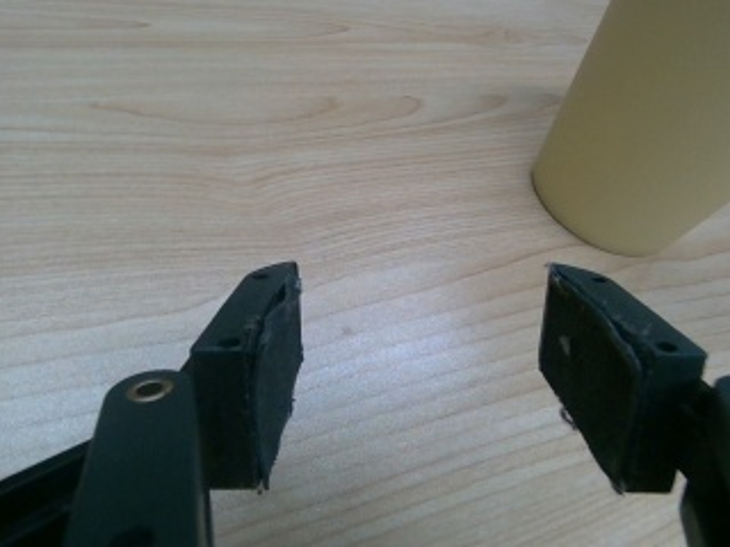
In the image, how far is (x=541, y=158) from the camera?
21.1 centimetres

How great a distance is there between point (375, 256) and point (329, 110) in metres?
0.081

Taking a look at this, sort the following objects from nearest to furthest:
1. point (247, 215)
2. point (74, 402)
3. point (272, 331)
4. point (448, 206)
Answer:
point (272, 331)
point (74, 402)
point (247, 215)
point (448, 206)

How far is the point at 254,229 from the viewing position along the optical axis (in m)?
0.172

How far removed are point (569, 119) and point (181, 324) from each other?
0.158 m

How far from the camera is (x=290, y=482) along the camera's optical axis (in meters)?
0.128

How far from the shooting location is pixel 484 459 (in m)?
0.142

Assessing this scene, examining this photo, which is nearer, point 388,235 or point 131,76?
point 388,235

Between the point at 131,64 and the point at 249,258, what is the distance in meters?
0.111

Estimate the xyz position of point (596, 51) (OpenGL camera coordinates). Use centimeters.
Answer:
(8.1, 7.8, -17.1)

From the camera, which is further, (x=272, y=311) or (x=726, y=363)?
(x=726, y=363)

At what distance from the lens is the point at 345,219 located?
0.601 ft

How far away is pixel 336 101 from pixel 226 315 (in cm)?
16.6

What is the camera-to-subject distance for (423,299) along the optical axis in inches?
6.69

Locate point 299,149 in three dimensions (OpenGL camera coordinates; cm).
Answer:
(-2.6, 5.0, -19.9)

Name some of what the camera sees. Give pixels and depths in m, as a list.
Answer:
- mug (690, 121): 0.150 m

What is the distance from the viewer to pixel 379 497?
130 mm

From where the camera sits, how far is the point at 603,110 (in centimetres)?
17.0
